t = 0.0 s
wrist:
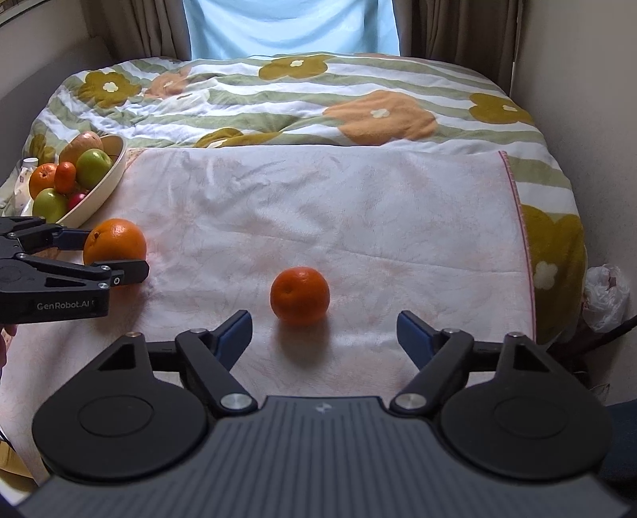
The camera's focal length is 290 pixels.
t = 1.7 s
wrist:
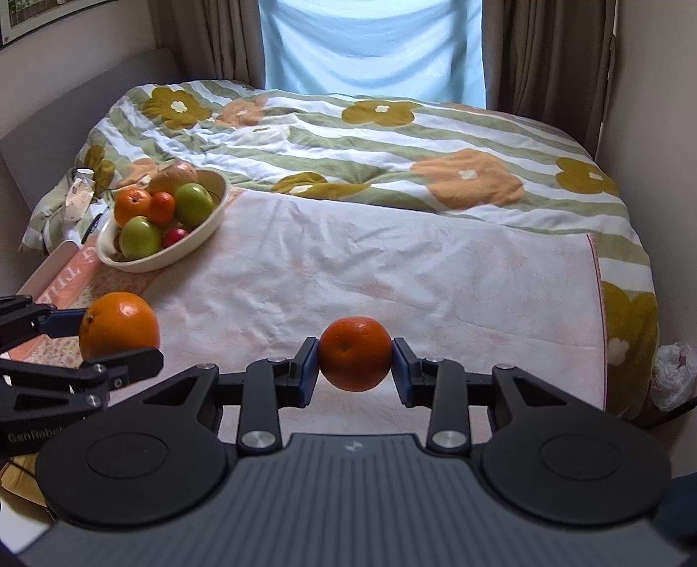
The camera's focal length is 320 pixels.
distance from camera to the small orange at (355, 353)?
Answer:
About 12 cm
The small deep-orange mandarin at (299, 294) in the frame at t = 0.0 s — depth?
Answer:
About 17 cm
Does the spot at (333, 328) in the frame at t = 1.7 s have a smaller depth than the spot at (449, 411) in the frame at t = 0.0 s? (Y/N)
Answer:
N
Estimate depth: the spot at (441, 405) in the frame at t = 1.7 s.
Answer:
About 7 cm
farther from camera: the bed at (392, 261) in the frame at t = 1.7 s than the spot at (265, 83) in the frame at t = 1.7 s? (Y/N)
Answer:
N
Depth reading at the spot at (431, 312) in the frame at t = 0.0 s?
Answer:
About 18 cm
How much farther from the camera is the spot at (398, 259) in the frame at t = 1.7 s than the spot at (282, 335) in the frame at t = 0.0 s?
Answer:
13 cm
